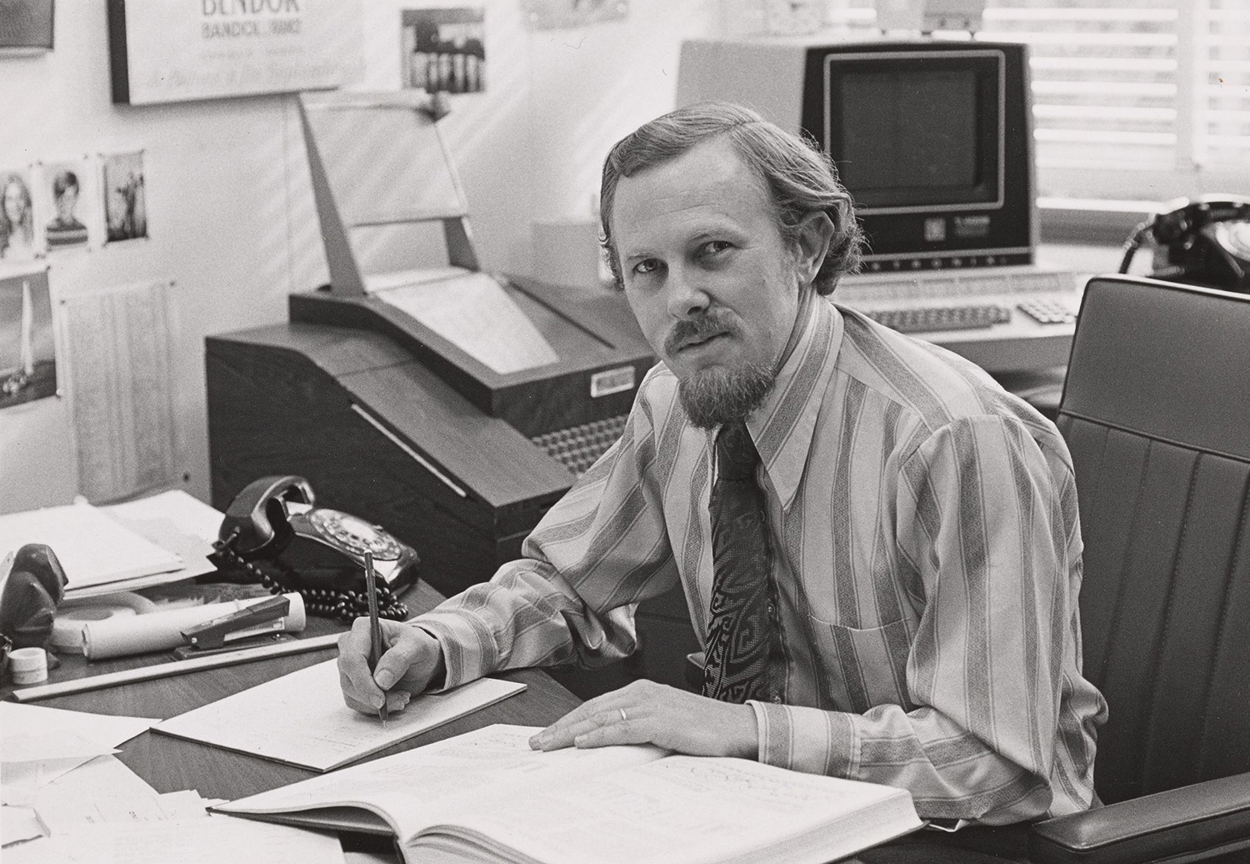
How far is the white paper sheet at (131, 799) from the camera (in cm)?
110.3
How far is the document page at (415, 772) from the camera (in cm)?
104.6
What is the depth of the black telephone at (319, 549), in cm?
157.9
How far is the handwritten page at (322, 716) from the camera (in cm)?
125.0
